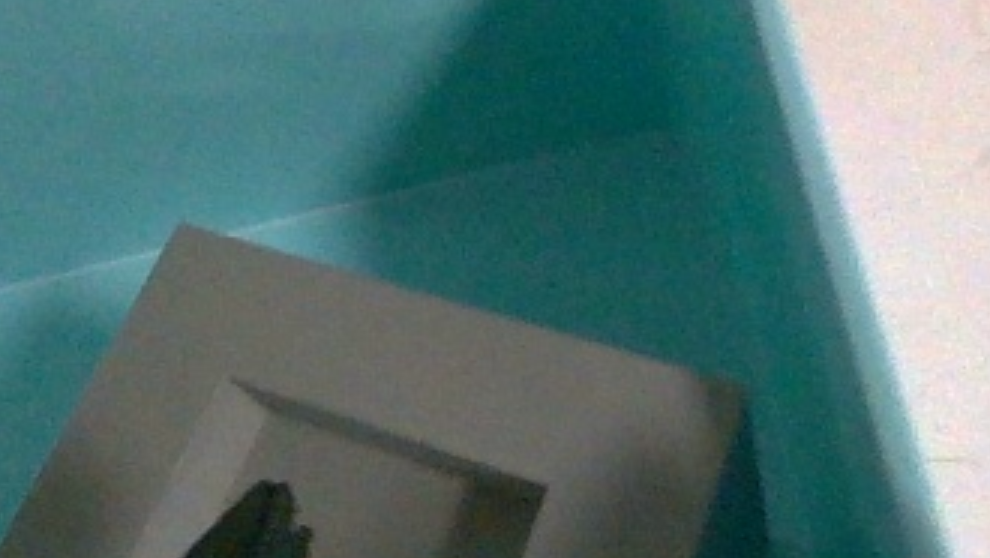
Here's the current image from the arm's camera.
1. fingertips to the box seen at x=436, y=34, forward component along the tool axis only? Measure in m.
0.146
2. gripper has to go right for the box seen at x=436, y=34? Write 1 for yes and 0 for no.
0
